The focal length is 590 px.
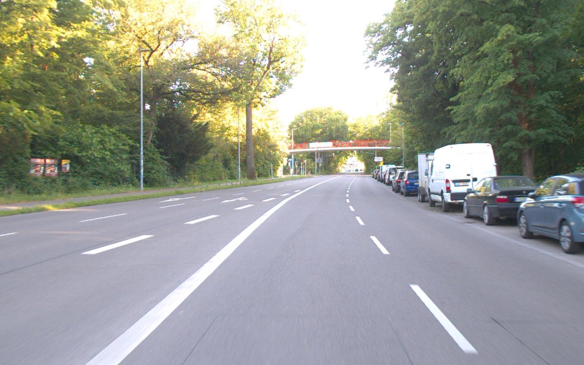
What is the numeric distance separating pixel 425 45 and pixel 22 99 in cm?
2548

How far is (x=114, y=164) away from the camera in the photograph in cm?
3735

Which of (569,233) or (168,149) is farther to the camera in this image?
(168,149)

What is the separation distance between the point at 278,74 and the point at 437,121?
103ft

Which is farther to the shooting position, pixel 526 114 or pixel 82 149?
pixel 82 149

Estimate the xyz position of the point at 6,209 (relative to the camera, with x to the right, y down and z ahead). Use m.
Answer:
(-10.15, 0.89, 21.67)

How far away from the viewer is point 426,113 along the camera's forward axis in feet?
131

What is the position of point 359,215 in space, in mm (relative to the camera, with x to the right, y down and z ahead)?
(2316, 1095, 20398)

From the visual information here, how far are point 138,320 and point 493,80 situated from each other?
2322 cm

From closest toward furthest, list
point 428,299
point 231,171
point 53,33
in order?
point 428,299, point 53,33, point 231,171

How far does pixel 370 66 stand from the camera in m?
44.1

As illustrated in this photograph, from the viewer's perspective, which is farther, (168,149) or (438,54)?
(168,149)

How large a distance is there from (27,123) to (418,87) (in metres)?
26.3

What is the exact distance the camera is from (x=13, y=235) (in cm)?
1342

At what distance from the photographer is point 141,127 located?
41.0 metres

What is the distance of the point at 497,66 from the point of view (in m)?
26.0

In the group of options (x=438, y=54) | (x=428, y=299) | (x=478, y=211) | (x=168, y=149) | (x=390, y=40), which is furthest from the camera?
(x=168, y=149)

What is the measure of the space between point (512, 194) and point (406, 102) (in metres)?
28.4

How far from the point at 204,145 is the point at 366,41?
1659 centimetres

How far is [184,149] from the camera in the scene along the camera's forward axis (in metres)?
49.7

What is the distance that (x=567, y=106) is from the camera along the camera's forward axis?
3409 cm

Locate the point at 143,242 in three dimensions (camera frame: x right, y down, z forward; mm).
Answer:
(-3052, 1165, 12445)

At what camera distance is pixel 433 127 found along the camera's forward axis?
39259mm
